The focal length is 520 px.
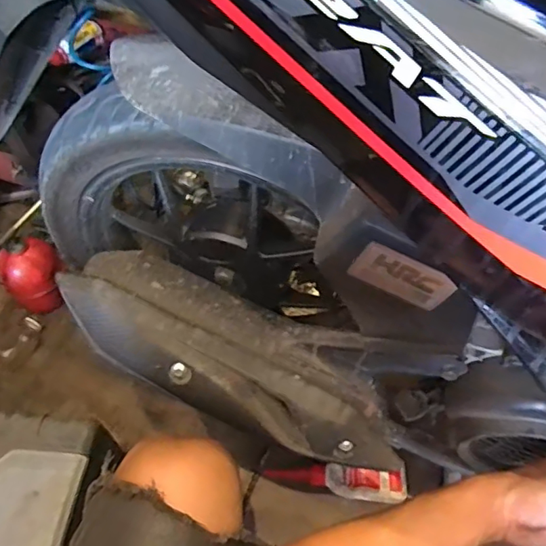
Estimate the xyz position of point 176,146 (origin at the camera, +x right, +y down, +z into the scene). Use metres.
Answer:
(-0.089, -0.117, 0.478)

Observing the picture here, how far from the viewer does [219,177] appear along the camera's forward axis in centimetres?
62.6

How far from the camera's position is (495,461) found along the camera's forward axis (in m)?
0.501

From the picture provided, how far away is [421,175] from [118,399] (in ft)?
2.437

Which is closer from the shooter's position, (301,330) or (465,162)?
(465,162)

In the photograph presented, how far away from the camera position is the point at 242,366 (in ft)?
1.590

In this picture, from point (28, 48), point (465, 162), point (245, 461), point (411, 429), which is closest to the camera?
point (465, 162)

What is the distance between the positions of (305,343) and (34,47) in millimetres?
417

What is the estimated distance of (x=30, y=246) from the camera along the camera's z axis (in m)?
0.878

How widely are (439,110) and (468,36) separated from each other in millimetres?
28

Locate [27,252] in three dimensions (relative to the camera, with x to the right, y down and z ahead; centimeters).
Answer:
(-41.6, -3.5, 87.8)

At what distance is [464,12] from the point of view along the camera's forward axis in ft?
0.610

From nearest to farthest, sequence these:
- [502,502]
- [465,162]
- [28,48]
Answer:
[465,162] < [502,502] < [28,48]

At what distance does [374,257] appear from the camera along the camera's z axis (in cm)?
41.3

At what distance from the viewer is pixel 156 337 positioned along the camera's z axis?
48.1cm

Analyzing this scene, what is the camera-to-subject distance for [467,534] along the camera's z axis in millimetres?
425

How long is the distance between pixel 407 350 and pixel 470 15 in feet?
1.128

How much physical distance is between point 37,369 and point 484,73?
2.958 feet

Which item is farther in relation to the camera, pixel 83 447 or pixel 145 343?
pixel 83 447

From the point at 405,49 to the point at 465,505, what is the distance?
0.377 metres

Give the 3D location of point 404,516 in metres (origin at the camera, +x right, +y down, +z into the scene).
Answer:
(0.104, 0.193, 0.425)

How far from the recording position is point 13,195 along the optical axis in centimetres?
108.1

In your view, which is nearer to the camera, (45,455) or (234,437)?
(45,455)
